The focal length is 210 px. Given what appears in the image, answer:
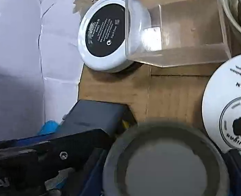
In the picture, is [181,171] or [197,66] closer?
[181,171]

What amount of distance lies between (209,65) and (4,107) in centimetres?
19.8

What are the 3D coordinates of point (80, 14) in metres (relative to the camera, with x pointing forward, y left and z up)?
(0.222, 0.048, 0.091)

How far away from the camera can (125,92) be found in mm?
202

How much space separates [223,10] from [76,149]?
0.398 ft

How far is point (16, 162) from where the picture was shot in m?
0.078

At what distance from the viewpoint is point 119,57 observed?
0.170 metres

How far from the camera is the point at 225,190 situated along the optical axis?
0.267 ft

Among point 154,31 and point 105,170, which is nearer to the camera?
point 105,170

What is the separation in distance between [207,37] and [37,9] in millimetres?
176

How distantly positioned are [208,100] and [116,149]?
6.6 centimetres

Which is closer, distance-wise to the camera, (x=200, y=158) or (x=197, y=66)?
(x=200, y=158)

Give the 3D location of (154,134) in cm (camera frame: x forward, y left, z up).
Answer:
(9.8, -1.6, -1.7)

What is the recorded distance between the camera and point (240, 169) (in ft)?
0.266

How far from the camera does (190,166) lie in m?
0.091

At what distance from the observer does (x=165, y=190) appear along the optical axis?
8.9 centimetres

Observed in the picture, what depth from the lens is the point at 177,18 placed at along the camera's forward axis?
0.176m
